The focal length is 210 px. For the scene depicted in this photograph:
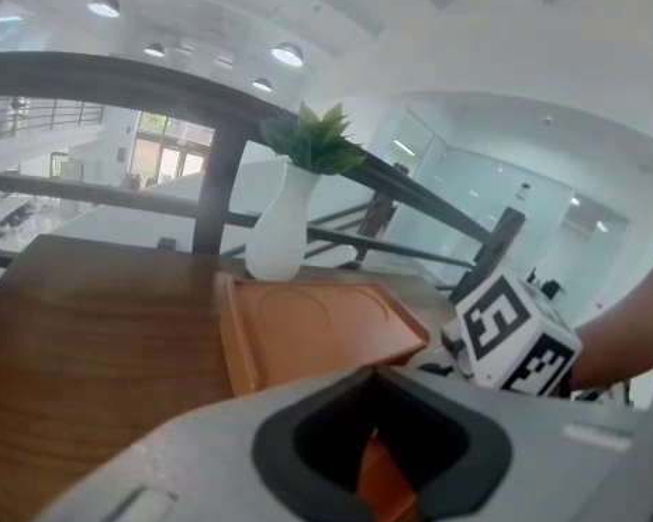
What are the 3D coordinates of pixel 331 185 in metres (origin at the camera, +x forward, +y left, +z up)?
(2.118, -0.037, 0.779)

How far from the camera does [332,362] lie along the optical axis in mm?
198

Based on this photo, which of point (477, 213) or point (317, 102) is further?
point (317, 102)

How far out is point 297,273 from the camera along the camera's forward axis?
451 millimetres

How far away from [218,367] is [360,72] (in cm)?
447.7

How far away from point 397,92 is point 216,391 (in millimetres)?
3257

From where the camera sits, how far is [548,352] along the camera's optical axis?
0.081 m

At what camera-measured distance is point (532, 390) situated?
8.5cm

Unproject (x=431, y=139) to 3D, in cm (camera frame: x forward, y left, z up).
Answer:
(346.8, -194.8, 238.9)

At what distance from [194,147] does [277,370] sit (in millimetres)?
7196

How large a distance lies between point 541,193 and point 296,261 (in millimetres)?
3867

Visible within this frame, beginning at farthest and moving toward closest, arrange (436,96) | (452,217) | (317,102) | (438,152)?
(317,102) > (438,152) > (436,96) > (452,217)

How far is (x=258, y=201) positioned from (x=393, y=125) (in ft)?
8.458

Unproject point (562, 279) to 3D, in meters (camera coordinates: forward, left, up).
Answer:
(2.168, -3.768, -0.293)

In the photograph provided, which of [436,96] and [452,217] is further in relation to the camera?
[436,96]

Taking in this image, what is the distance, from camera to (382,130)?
2947 mm

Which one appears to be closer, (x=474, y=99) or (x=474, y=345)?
(x=474, y=345)

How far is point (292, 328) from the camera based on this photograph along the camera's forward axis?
0.704ft

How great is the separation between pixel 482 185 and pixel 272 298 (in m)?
4.147

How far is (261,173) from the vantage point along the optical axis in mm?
1762

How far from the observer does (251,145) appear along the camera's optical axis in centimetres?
589.3

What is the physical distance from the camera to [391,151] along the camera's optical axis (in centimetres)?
360.0

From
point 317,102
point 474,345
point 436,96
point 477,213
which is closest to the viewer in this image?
point 474,345
